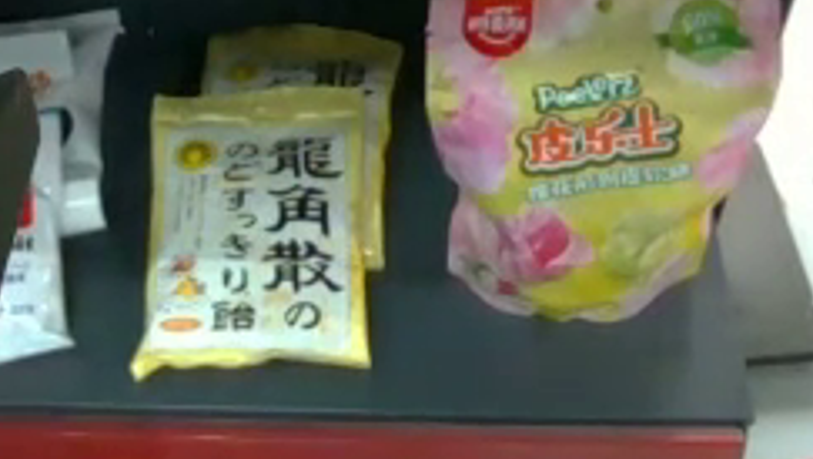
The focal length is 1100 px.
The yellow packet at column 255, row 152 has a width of 12 centimeters.
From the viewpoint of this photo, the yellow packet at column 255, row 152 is 66 centimeters away.
